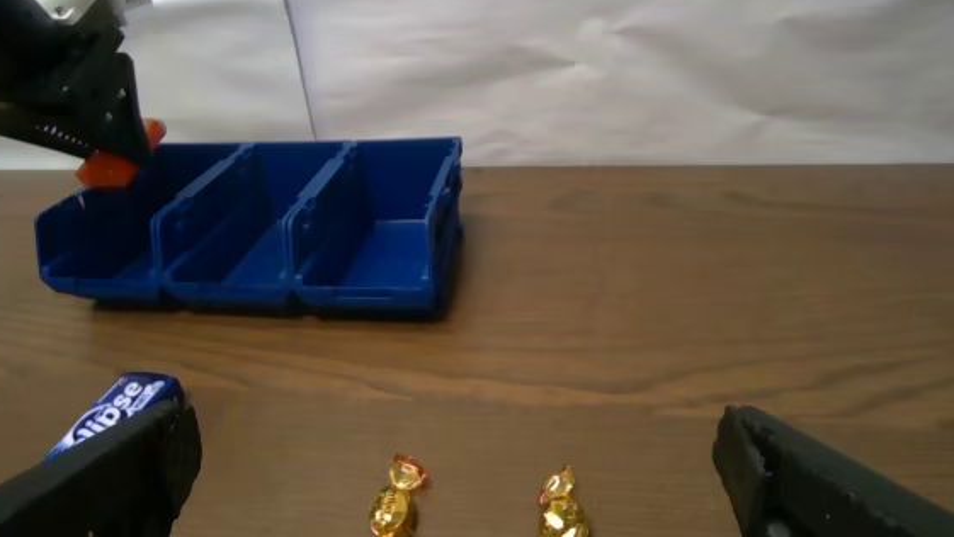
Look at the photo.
> Dragging the blue pack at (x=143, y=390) to the right in the image: away from the centre or toward the centre?
toward the centre
> Which direction of camera yaw, right or left, would take the blue pack farther from the middle of the image?
right
